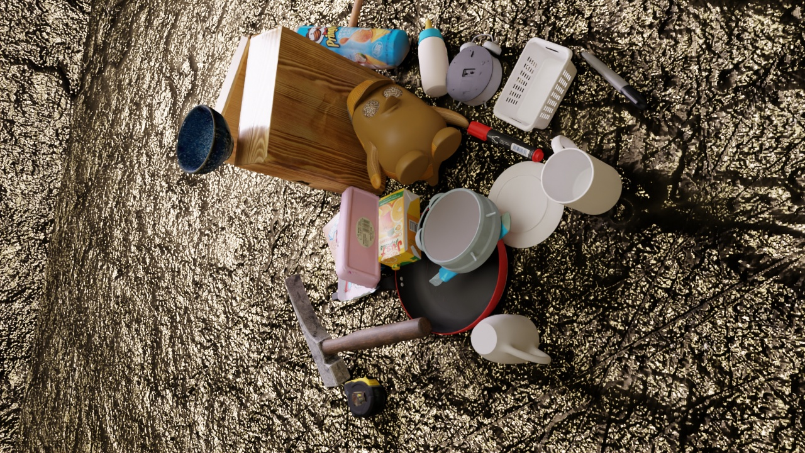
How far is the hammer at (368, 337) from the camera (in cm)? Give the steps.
Edge pixels: (316, 365), (428, 321)
Physical size across the line of sight ≈ 20.7 cm
Apparent size = √((428 - 316)² + (365 - 321)²) = 120 px
Focal length ≈ 580 px
Depth = focal length × physical size / apparent size = 580 × 20.7 / 120 = 100.0 cm
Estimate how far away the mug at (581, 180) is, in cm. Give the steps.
Edge pixels: (547, 159), (615, 204)
Physical size across the line of sight ≈ 11.1 cm
Apparent size = √((615 - 547)² + (204 - 159)²) = 82 px
Depth = focal length × physical size / apparent size = 580 × 11.1 / 82 = 78.5 cm
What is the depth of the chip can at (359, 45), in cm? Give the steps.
Edge pixels: (298, 33), (408, 38)
Physical size across the line of sight ≈ 21.5 cm
Apparent size = √((408 - 298)² + (38 - 33)²) = 110 px
Depth = focal length × physical size / apparent size = 580 × 21.5 / 110 = 113.4 cm
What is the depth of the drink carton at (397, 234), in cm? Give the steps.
Edge pixels: (398, 189), (398, 268)
Physical size across the line of sight ≈ 13.0 cm
Apparent size = 268 - 189 = 79 px
Depth = focal length × physical size / apparent size = 580 × 13.0 / 79 = 95.4 cm
